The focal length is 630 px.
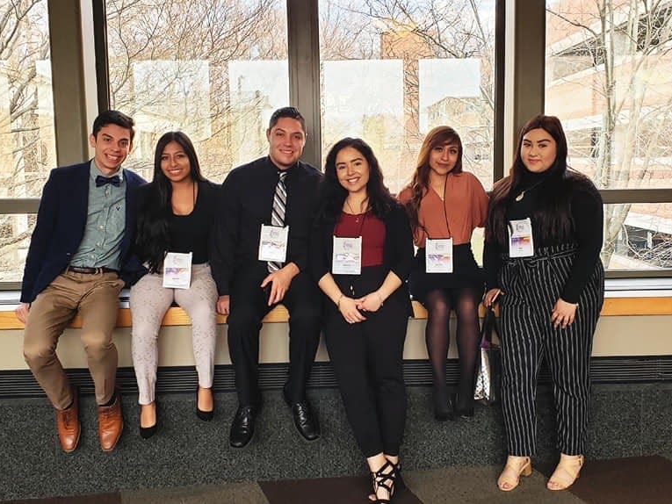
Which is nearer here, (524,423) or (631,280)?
(524,423)

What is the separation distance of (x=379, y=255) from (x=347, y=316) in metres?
0.29

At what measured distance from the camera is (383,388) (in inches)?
98.7

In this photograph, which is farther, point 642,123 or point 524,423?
point 642,123

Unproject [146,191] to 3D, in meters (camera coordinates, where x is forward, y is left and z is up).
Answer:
(2.73, 0.83, 0.26)

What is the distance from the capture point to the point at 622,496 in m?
2.51

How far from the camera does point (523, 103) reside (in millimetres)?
3241

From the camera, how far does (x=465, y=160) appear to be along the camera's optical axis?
3384 millimetres

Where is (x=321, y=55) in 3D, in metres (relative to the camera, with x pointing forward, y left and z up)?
(3.29, 0.07, 1.03)

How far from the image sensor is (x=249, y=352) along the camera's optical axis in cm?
252

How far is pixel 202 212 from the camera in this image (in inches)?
107

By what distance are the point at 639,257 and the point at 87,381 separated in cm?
285

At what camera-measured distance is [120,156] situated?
8.81ft

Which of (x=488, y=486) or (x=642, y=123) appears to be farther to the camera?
(x=642, y=123)

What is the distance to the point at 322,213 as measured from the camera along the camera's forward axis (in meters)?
2.59

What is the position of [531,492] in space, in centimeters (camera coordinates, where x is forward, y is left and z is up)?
(257, -79, -97)

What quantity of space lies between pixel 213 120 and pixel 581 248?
1.90 m

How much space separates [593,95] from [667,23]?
532mm

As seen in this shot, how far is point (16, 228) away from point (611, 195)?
3.12 metres

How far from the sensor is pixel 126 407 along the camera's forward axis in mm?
2702

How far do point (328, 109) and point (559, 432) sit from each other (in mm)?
1914
